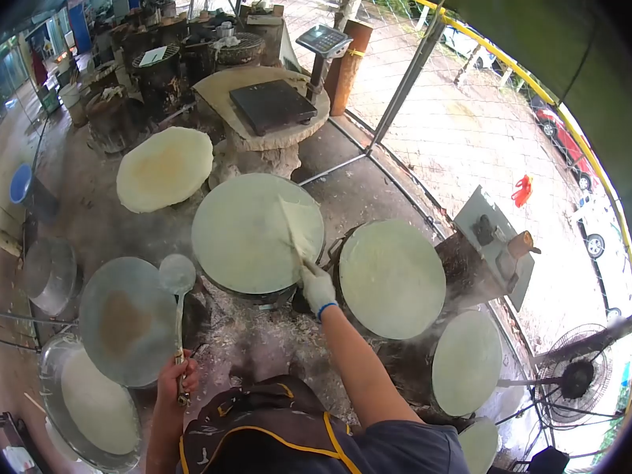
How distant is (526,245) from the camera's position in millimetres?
741

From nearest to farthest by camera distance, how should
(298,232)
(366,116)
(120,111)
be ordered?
(298,232) < (120,111) < (366,116)

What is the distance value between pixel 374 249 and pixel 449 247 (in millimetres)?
479

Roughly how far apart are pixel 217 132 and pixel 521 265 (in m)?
2.414

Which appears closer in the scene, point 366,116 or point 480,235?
point 480,235

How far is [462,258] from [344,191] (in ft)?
3.776

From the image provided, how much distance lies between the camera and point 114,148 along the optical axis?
1.418 metres

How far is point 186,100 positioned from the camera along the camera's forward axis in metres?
1.679

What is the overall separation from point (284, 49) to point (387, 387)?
9.214 feet

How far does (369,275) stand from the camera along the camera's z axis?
27.92 inches

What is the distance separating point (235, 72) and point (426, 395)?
1921 millimetres

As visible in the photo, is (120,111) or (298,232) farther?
(120,111)

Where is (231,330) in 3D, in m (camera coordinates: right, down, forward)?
(-0.490, 0.552, 1.290)

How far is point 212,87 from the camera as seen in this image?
1116mm

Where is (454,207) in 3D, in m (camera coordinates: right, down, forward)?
(1.455, -0.313, 2.244)

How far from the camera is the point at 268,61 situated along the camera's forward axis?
1.962 metres

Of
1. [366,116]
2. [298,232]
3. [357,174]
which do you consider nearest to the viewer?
[298,232]

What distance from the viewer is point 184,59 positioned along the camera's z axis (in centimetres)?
151.1

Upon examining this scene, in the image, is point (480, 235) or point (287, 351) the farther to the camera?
point (287, 351)

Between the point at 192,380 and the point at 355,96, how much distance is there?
3.462m

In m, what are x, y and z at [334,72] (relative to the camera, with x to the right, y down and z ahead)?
(0.206, -1.627, 2.002)

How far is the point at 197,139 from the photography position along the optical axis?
0.718 metres

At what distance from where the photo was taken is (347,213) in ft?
5.890
